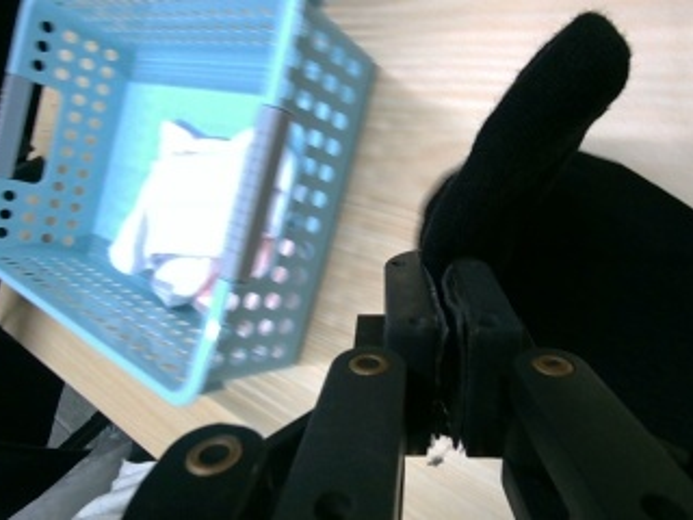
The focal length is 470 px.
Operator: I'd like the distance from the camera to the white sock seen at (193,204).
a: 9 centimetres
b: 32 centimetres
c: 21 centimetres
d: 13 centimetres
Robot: b
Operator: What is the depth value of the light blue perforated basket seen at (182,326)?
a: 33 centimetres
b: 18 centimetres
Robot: a
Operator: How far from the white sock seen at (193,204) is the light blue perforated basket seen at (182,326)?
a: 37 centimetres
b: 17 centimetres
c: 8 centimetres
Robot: c
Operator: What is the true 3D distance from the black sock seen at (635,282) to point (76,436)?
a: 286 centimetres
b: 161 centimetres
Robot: b
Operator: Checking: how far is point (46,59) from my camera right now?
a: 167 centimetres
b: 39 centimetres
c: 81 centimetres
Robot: b
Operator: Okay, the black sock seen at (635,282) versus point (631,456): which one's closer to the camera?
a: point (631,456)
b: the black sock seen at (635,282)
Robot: a
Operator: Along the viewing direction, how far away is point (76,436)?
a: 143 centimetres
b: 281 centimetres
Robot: a
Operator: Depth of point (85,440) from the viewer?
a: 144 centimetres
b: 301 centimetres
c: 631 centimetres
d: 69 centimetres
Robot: a
